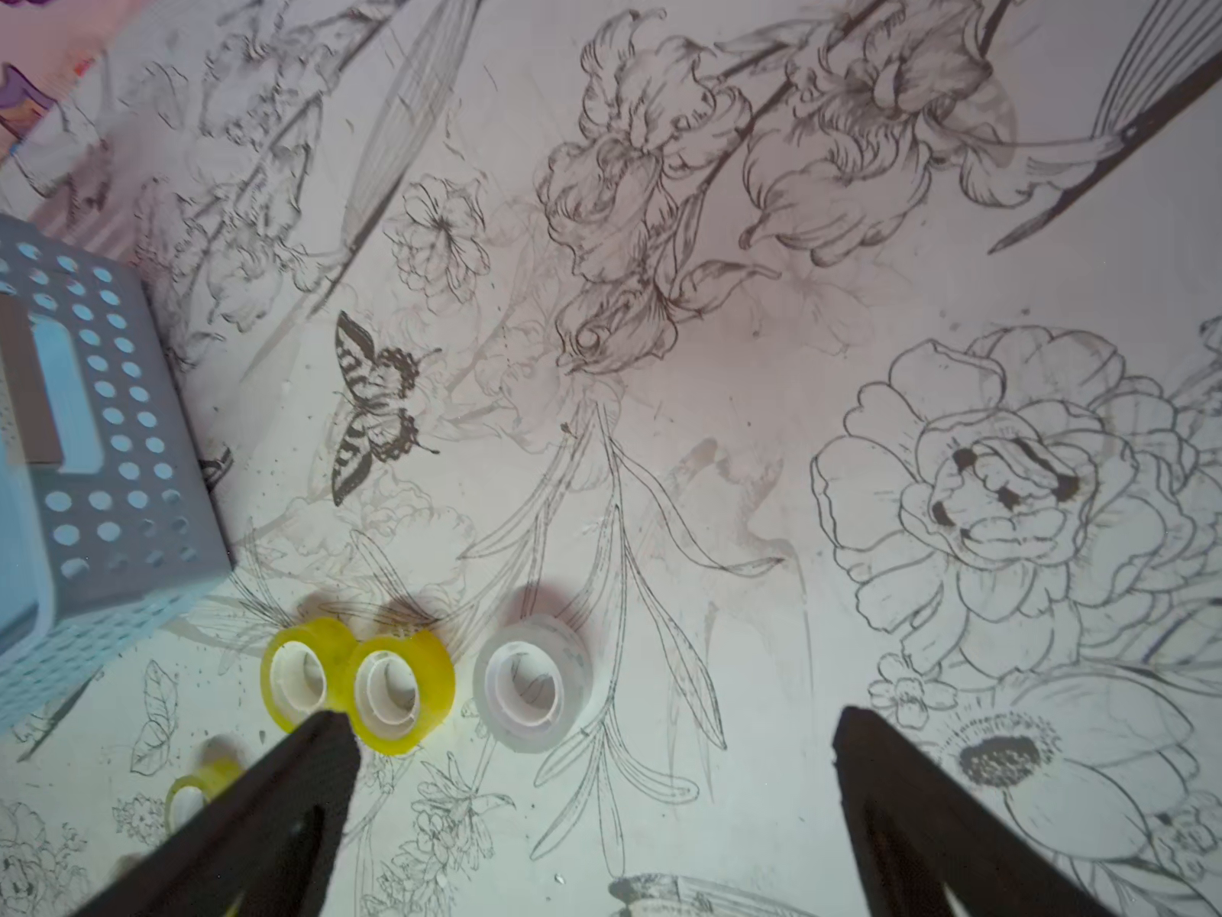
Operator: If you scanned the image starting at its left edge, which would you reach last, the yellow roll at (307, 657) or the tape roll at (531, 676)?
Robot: The tape roll.
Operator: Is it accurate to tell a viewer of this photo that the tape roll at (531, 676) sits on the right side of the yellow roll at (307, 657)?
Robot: Yes.
